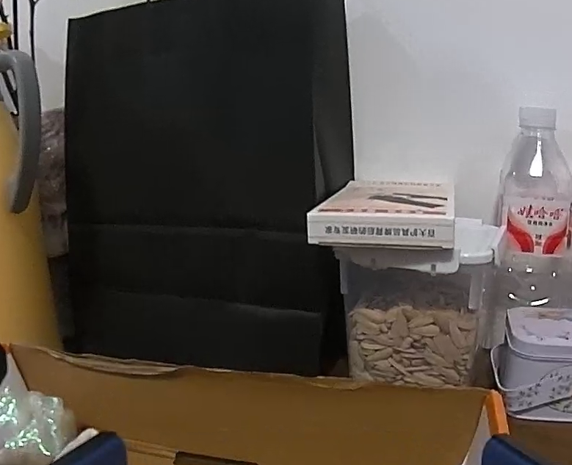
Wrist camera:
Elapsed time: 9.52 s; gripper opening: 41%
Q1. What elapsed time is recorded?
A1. The recorded elapsed time is 9.52 s.

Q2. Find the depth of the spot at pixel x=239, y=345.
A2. roughly 0.453 m

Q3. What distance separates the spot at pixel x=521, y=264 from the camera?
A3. roughly 0.426 m

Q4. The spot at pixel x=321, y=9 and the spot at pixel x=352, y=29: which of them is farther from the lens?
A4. the spot at pixel x=352, y=29

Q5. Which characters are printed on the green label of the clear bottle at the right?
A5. The label is red and white, not green.

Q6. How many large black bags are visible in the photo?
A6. There is one large black bag.

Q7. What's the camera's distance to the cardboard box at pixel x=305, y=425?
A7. roughly 0.303 m

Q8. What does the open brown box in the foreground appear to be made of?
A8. Cardboard.

